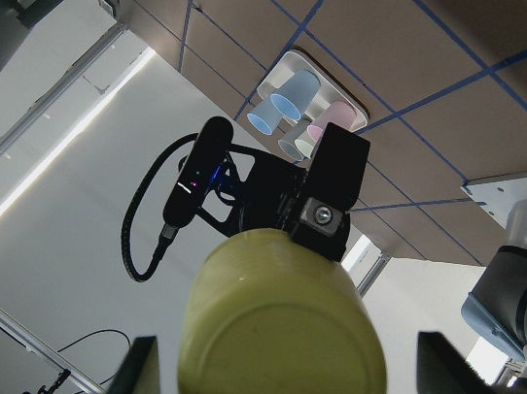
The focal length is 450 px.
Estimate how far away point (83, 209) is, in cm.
252.2
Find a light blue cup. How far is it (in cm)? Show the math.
Pixel: (292, 97)
Endpoints: (280, 112), (315, 77)
Size in the image = sqrt((315 - 280)^2 + (112 - 77)^2) = 49 px
Actual size ≈ 10.2 cm
Depth = focal length * actual size / size in the image = 450 * 10.2 / 49 = 93.7 cm
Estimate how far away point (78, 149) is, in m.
2.538
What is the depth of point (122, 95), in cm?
260.0
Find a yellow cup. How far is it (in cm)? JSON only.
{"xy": [281, 344], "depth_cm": 13.5}
